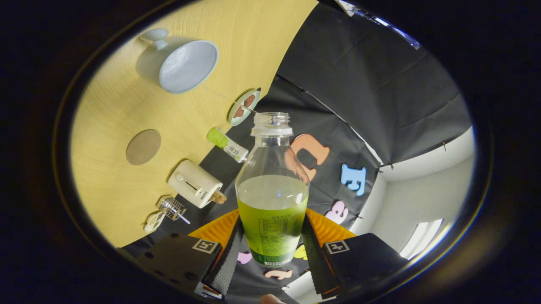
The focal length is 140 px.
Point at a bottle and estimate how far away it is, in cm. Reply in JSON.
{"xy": [273, 182], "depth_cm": 10.2}
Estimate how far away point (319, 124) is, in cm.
91.1
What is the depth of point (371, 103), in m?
0.722
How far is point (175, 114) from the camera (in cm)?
26.2
